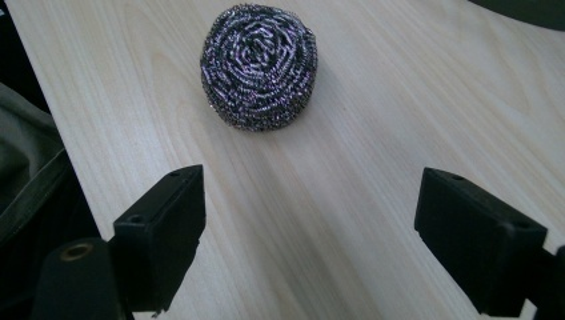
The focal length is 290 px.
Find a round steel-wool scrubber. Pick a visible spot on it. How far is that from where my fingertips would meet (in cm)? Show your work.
Where the fingertips would meet: pixel (304, 176), depth ~ 11.2 cm
Round steel-wool scrubber: pixel (260, 64), depth ~ 13.2 cm
Ahead = object depth - fingertip depth = 13.2 - 11.2 = 2.0 cm
Right of the fingertips ~ -1.9 cm
Down from the fingertips ~ -5.0 cm
Distance = sqrt(ahead**2 + right**2 + down**2) = sqrt(2.0**2 + (-1.9)**2 + (-5.0)**2) = 5.7 cm
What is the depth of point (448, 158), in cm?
15.9
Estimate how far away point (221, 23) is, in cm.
14.1
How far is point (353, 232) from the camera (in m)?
0.151
